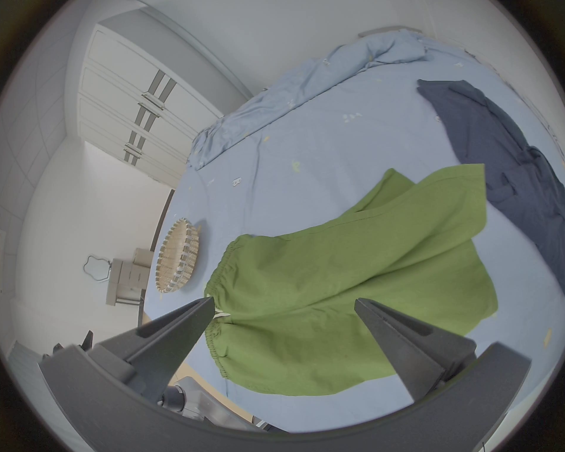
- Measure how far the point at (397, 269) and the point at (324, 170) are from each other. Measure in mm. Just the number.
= 233
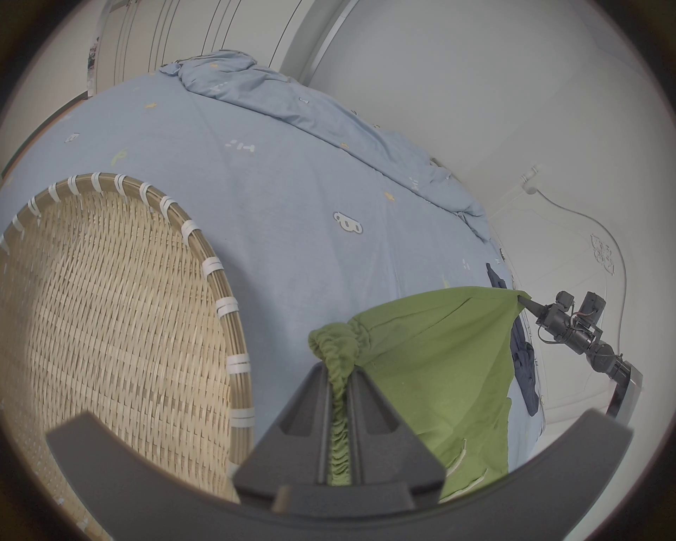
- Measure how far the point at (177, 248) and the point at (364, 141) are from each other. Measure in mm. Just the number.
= 518
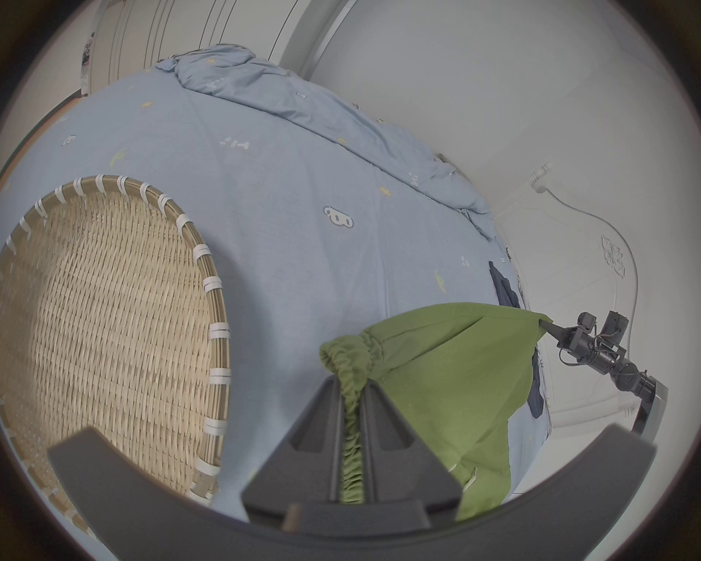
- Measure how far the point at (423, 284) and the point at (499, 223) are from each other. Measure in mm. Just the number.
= 1178
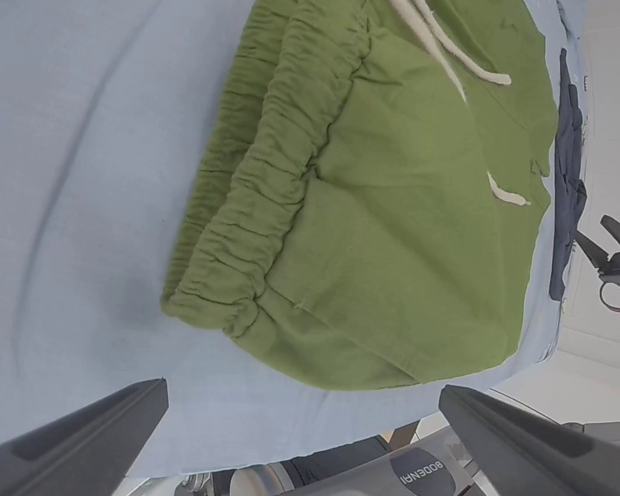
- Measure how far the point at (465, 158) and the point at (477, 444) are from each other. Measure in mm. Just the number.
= 128
